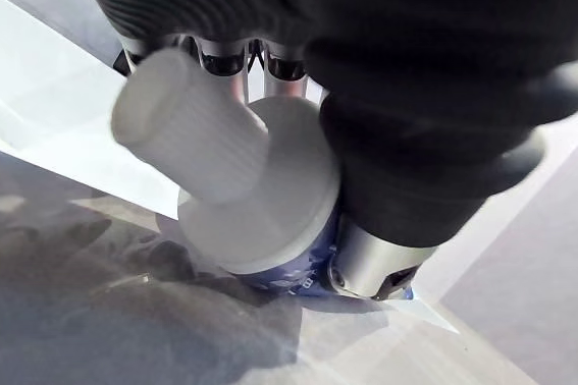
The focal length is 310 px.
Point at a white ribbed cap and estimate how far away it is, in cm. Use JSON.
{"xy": [176, 121], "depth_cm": 6.6}
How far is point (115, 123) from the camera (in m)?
0.108
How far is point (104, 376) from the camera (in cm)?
11.0
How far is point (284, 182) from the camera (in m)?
0.072
